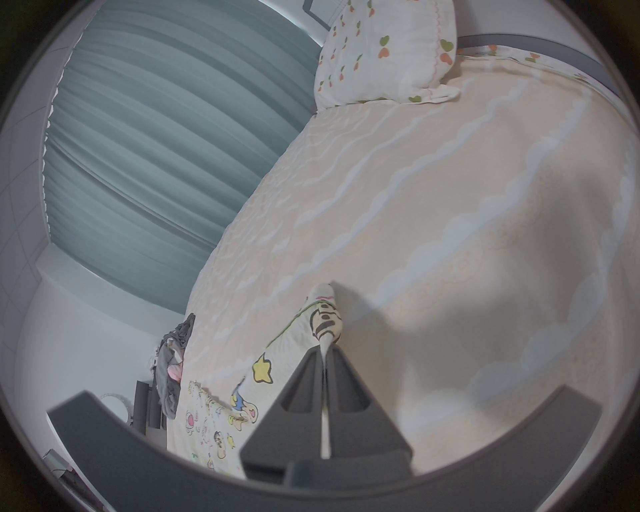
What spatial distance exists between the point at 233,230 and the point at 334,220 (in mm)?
717

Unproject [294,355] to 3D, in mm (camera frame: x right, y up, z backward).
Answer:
(-15, -59, -94)

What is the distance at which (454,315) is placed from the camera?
74 millimetres

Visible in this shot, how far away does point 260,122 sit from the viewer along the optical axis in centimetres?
89.1

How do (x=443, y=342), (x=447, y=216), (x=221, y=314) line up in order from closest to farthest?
(x=443, y=342) → (x=447, y=216) → (x=221, y=314)

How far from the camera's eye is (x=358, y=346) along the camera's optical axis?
0.108 meters

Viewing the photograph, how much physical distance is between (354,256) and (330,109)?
61.5 centimetres

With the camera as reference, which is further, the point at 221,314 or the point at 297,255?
the point at 221,314

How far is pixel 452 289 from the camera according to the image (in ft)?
0.263

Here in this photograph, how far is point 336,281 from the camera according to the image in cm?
15.2

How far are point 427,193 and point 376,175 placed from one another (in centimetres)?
7.1

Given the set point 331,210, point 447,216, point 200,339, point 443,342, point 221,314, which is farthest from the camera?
point 200,339

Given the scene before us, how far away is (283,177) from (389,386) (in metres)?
0.544

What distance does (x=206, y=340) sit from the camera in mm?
380

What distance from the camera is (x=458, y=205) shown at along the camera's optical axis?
9.4 centimetres

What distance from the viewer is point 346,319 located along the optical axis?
0.126 metres

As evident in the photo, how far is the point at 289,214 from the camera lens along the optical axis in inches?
11.93

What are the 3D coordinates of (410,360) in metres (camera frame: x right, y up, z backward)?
(0.050, -0.058, -0.081)

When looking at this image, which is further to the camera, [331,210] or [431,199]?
[331,210]

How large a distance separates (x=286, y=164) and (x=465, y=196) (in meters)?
0.578

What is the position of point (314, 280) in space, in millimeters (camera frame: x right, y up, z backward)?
(-5, -25, -173)

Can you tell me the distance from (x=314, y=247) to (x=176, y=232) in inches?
64.56

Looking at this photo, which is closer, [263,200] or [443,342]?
[443,342]
